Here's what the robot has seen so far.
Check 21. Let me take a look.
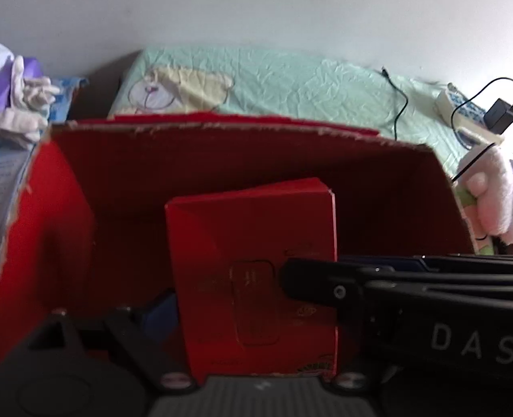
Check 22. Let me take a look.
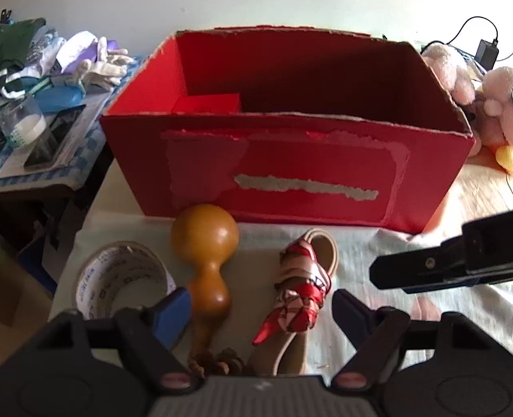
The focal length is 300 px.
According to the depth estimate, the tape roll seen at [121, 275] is 24.7 cm from the camera.
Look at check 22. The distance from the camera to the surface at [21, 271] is 108.3 cm.
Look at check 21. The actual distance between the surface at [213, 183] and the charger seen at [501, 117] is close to 55.7 cm.
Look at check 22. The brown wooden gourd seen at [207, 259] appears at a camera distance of 23.1 cm.
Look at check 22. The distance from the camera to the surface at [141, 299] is 25.1 cm.
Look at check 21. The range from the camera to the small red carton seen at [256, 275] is 13.2 cm.
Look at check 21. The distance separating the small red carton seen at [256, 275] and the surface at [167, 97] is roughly 34.7 cm.
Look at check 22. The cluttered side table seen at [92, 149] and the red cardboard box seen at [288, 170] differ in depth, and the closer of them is the red cardboard box.
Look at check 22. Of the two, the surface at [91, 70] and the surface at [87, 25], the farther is the surface at [87, 25].
